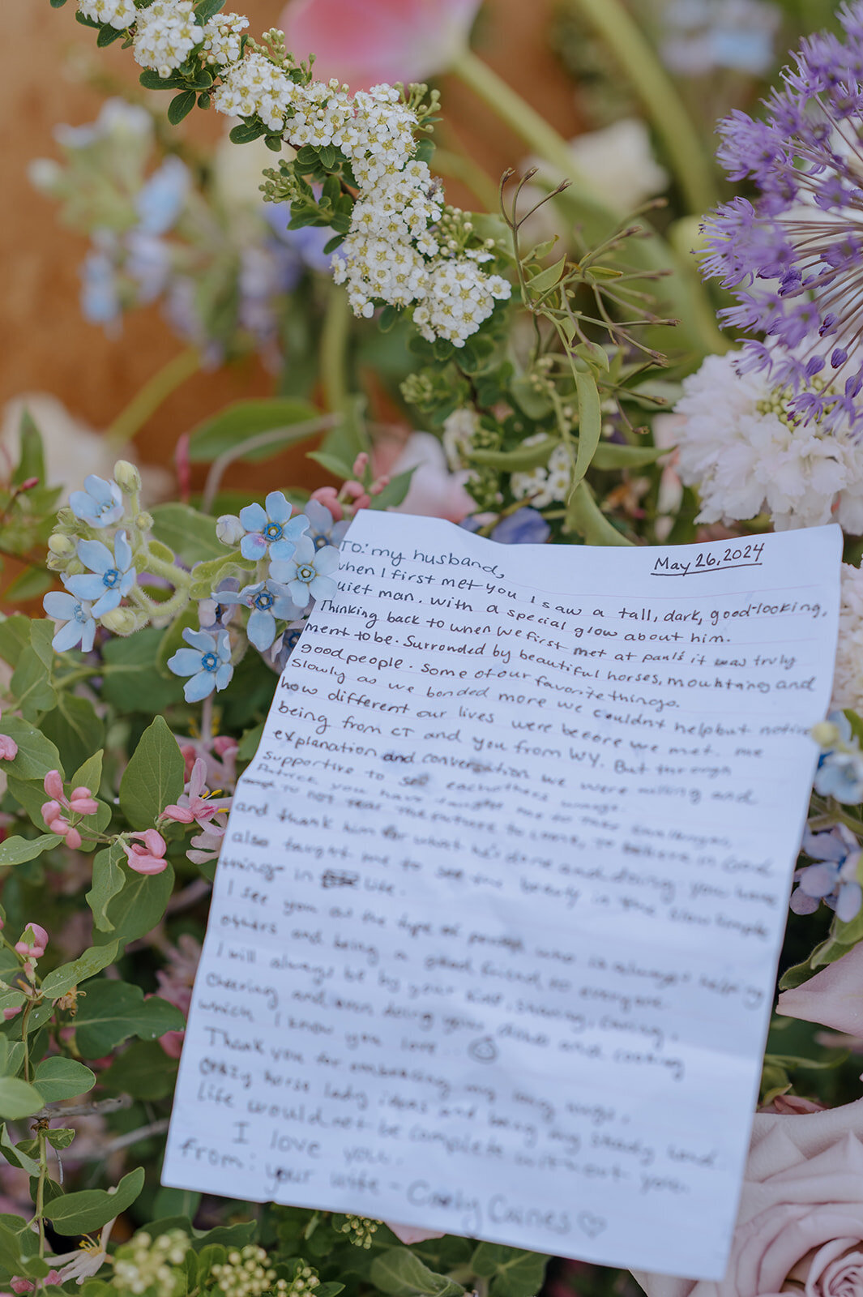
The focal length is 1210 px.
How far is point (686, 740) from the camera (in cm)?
32.4
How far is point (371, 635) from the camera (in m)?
0.36
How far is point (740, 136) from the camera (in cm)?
34.7
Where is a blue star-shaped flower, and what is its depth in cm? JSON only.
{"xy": [104, 574], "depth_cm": 34.6}
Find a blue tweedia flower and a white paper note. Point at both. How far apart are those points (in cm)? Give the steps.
Blue tweedia flower: pixel (830, 875), depth ≈ 31.1 cm
White paper note: pixel (516, 890), depth ≈ 30.7 cm
Difference in the image plane ≈ 8.1 cm
Depth difference = 31.1 - 30.7 = 0.4 cm
Distance = sqrt(difference in the image plane^2 + depth difference^2) = sqrt(8.1^2 + 0.4^2) = 8.1 cm
